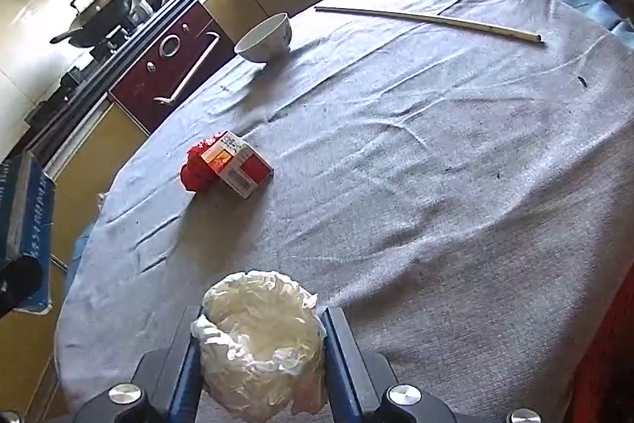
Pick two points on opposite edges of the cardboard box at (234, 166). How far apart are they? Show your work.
True size: about 4.6 cm
Endpoints: (222, 178), (253, 148)
Size in the image = sqrt((253 - 222)^2 + (178 - 148)^2) = 43 px
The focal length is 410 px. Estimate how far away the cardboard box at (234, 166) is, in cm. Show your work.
Depth = focal length * true size / size in the image = 410 * 4.6 / 43 = 43.9 cm
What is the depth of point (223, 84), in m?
0.813
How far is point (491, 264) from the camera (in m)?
0.224
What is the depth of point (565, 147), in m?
0.229
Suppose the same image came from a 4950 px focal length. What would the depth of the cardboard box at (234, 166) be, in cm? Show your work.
Depth = focal length * true size / size in the image = 4950 * 4.6 / 43 = 529.5 cm
